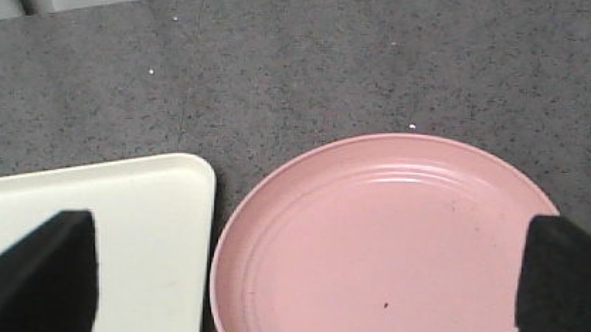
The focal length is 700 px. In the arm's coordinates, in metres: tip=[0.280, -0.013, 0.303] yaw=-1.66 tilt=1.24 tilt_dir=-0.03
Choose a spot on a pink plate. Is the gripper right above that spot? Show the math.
Pink plate: pixel (366, 267)
Where the gripper would land: below the picture
Offset right in the picture ~ -0.004 m
Offset up in the picture ~ 0.177 m
Picture right, in the arm's axes = (cos(yaw), sin(yaw)) = (cos(-1.66), sin(-1.66)) = (-0.089, -0.996)
Picture up, in the arm's axes = (-sin(yaw), cos(yaw)) = (0.996, -0.089)
Move = offset right * picture right + offset up * picture up = -0.004 * (-0.089, -0.996) + 0.177 * (0.996, -0.089) = (0.177, -0.012) m
Target = tip + move = (0.280, -0.013) + (0.177, -0.012) = (0.457, -0.025) m
Length of the move = sqrt(0.177**2 + (-0.012)**2) = 0.177 m
Lined up (within 0.02 m)? 0.177 >= 0.02, so no
